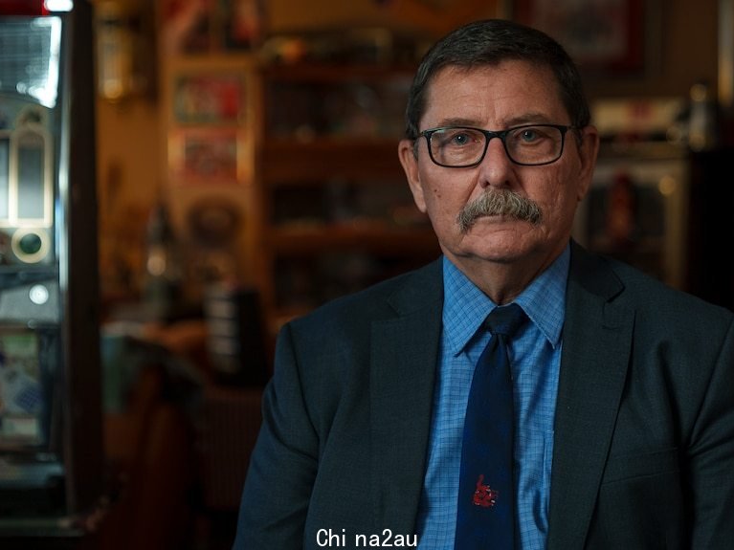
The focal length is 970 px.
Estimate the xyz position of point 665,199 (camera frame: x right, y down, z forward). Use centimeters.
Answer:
(141, -36, 460)

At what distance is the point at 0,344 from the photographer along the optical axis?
89.0 inches

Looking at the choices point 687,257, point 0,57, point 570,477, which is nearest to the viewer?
point 570,477

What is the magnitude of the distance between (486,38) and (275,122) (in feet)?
12.9

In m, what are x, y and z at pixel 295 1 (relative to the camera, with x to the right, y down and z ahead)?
(-0.40, -1.53, 5.43)

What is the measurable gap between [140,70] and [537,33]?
5.27 metres

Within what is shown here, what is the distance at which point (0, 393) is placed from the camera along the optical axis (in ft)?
7.48

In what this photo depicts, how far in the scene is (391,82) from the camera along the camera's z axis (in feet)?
17.5

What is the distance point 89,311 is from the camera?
2.34m

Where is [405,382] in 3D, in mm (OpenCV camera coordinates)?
(56, 158, 1435)

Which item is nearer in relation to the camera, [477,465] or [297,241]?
[477,465]

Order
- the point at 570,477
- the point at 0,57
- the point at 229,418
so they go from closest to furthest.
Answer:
the point at 570,477
the point at 0,57
the point at 229,418

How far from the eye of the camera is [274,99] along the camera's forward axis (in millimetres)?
5144

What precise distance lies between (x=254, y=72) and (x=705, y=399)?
171 inches

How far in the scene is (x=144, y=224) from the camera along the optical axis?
21.0 ft

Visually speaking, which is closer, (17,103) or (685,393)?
(685,393)

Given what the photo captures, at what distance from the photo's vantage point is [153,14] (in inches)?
253

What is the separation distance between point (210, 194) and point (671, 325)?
504 cm

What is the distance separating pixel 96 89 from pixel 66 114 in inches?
10.4

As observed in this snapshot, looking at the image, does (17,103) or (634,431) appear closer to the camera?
(634,431)

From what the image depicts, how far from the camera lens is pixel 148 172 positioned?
255 inches

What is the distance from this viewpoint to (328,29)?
5.43 meters

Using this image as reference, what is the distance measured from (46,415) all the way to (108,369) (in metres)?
0.75
